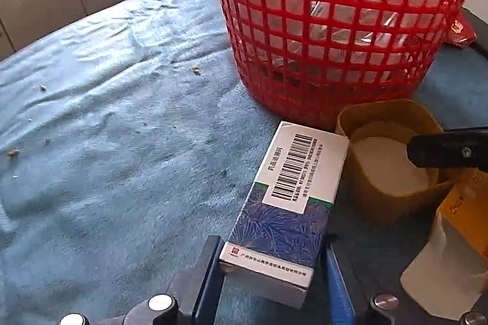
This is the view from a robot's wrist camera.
Does the small blue-white box at [274, 245] span less than 20 mm in width? Yes or no?
=> No.
In camera-relative terms, what left/right, up/down and forward/back movement carries the barcode at [293, 164] to the position of the small blue-white box at [274, 245]? [mm]
=> left by 8 / down by 29 / back by 24
